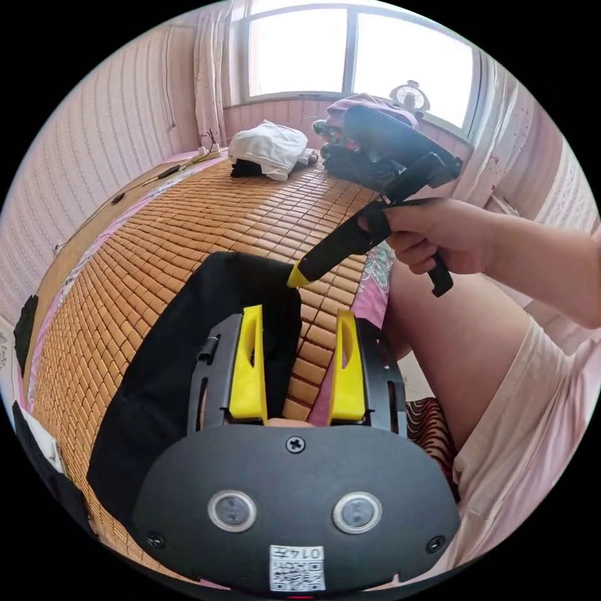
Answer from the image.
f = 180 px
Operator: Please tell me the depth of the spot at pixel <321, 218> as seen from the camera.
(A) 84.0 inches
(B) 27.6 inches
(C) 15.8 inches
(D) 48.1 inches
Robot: C
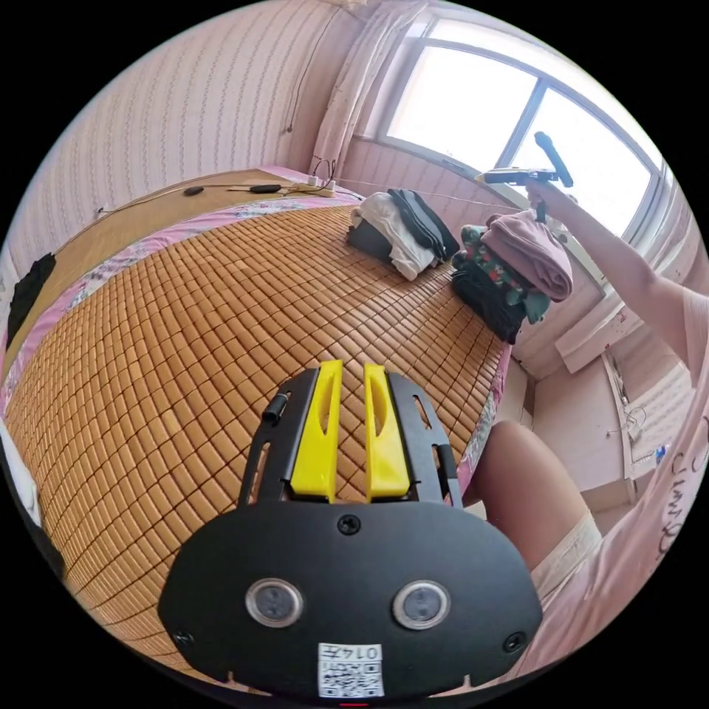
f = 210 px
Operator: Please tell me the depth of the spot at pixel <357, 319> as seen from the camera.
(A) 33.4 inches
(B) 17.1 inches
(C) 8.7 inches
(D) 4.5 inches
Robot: B
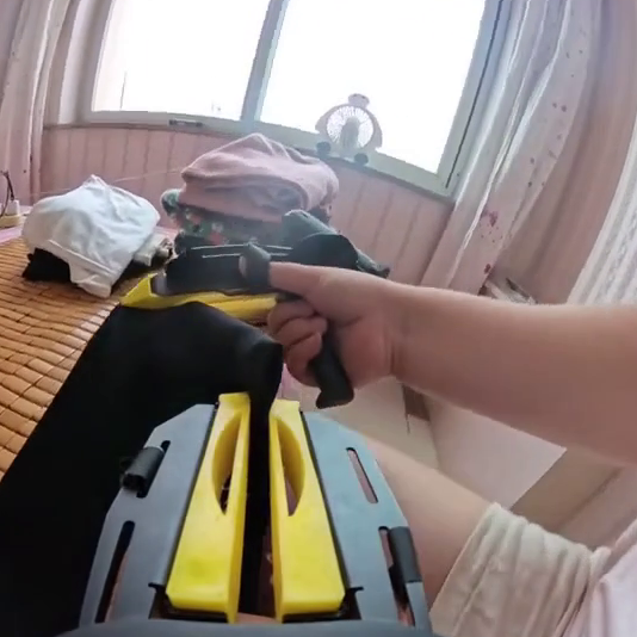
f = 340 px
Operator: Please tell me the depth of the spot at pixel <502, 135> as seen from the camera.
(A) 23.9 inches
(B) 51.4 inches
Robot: B
